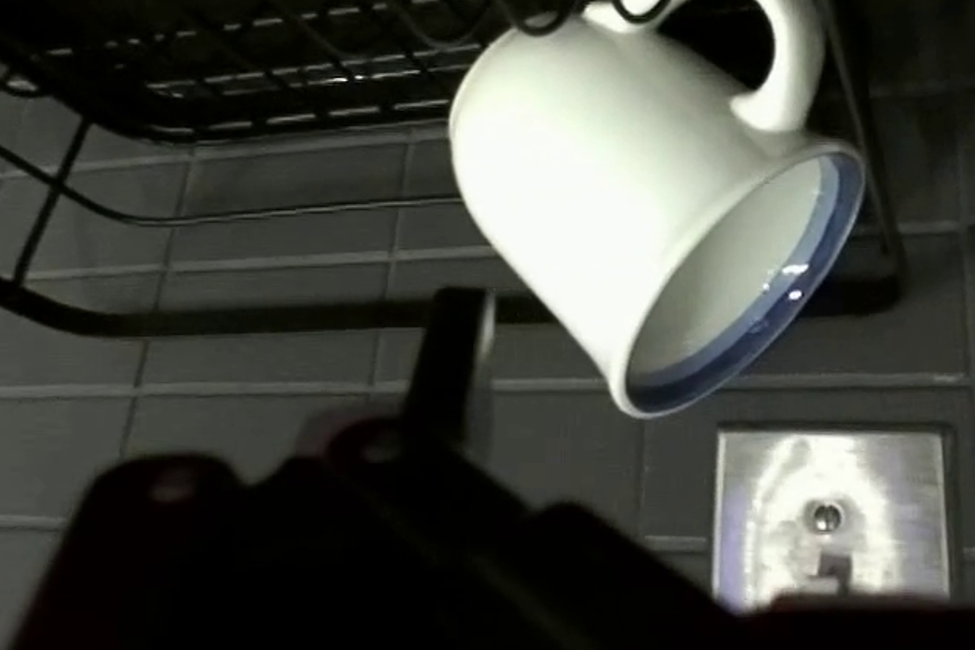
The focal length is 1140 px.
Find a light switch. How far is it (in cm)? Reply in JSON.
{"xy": [835, 490], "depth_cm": 32.4}
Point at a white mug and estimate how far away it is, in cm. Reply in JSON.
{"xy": [603, 161], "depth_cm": 29.0}
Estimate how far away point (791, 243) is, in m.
0.34
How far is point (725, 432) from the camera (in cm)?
34.3
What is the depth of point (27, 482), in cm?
42.8
